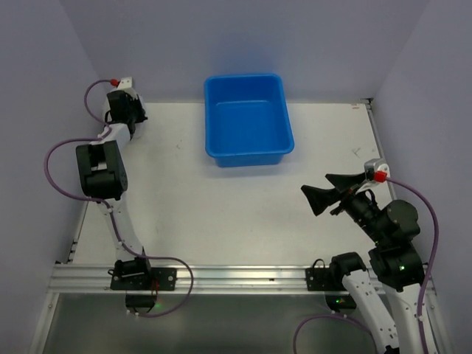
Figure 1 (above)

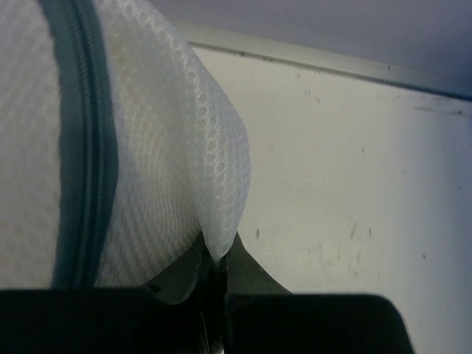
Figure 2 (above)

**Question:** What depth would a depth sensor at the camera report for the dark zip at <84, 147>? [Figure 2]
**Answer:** 16.4 centimetres

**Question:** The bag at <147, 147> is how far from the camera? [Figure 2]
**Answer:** 16.0 centimetres

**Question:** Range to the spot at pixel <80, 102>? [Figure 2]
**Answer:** 16.4 centimetres

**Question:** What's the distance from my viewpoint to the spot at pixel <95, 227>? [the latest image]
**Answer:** 16.4 centimetres

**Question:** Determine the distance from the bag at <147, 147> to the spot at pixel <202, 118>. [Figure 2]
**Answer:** 4.0 centimetres

